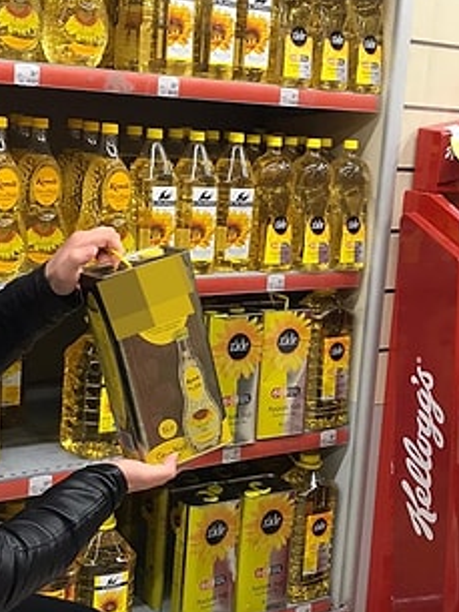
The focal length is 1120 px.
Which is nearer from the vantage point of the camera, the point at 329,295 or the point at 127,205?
the point at 127,205

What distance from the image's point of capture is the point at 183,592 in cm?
313

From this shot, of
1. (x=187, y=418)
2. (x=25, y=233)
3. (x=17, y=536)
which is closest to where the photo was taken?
(x=17, y=536)

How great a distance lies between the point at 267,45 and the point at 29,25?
0.70m

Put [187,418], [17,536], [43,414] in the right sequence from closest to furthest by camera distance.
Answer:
[17,536] → [187,418] → [43,414]

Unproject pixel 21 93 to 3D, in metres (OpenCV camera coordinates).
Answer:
(-0.59, -0.60, 3.18)

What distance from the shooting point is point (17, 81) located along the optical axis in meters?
2.52

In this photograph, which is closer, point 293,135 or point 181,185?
point 181,185

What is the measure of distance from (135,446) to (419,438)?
4.36ft

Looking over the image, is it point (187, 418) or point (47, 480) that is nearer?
point (187, 418)

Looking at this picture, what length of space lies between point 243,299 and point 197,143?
0.59m

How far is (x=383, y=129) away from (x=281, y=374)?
2.47ft

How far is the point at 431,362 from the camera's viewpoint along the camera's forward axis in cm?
307

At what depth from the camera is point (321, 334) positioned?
327 centimetres

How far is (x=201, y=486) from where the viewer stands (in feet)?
10.7

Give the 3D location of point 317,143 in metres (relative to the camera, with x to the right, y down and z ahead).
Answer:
(0.25, -0.47, 3.21)

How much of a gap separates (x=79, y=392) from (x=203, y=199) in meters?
0.60

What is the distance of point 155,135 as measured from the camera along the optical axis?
9.57 ft

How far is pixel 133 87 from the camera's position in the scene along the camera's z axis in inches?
106

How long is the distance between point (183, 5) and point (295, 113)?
808 mm

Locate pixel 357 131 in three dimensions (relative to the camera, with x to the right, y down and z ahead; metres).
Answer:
(0.38, -0.51, 3.28)

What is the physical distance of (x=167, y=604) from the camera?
3296 millimetres

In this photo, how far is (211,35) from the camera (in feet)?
9.53
